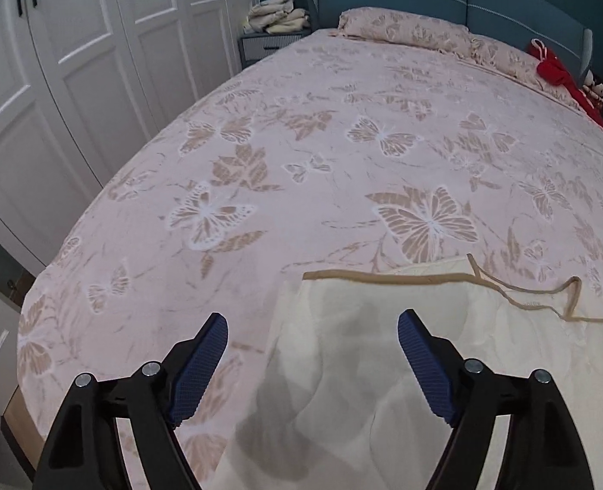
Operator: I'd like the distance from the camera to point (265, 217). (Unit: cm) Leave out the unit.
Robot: 31.0
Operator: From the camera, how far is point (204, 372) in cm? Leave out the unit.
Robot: 8.5
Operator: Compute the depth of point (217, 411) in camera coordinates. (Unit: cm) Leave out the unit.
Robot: 18.2
